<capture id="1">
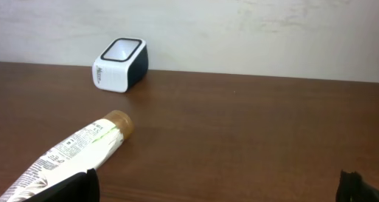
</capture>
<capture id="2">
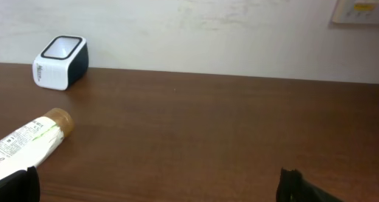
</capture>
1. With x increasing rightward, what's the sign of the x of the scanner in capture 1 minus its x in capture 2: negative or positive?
Positive
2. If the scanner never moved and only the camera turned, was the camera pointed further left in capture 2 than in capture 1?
No
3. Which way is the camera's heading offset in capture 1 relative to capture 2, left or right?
Left
